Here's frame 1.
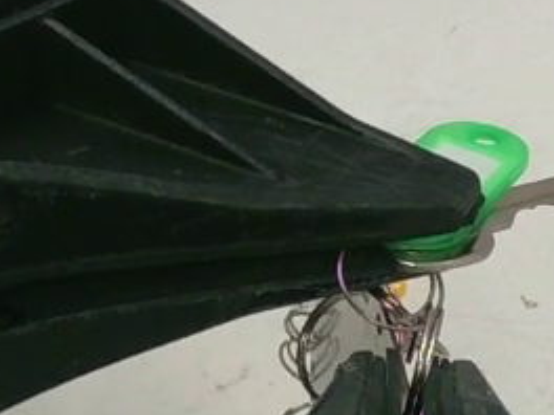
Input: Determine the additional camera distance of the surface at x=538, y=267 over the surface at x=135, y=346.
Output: roughly 347mm
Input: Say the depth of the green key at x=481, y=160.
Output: roughly 171mm
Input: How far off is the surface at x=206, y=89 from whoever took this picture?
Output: roughly 177mm
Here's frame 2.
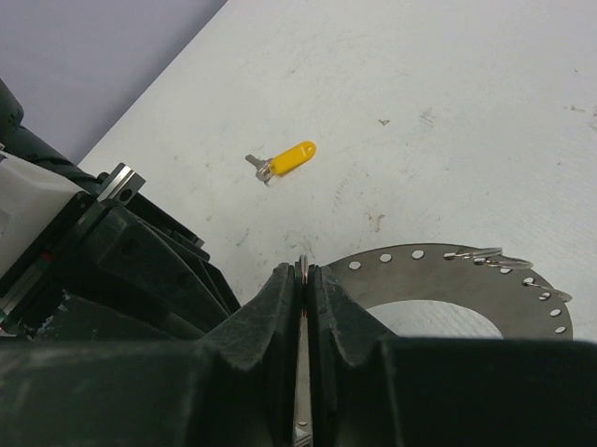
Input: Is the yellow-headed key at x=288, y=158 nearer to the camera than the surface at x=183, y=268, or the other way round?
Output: the surface at x=183, y=268
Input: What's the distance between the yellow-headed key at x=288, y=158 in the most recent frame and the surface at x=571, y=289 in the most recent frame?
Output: roughly 252mm
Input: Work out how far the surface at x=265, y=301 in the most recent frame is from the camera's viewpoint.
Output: roughly 104mm
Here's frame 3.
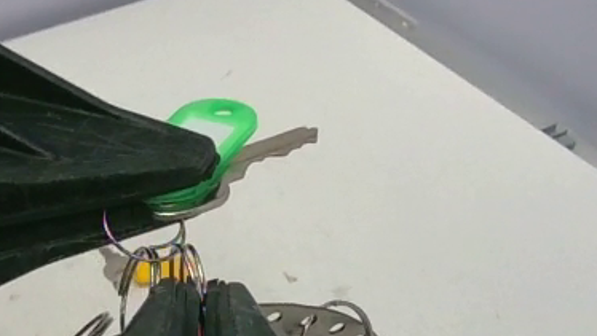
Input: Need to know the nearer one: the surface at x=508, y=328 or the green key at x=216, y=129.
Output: the green key at x=216, y=129
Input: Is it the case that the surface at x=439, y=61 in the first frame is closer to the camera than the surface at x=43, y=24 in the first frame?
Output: no
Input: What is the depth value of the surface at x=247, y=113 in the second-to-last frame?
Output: roughly 470mm
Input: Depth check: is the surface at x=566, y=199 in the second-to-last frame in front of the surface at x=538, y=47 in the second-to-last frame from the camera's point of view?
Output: yes
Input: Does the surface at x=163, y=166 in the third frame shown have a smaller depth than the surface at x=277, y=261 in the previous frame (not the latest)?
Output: yes
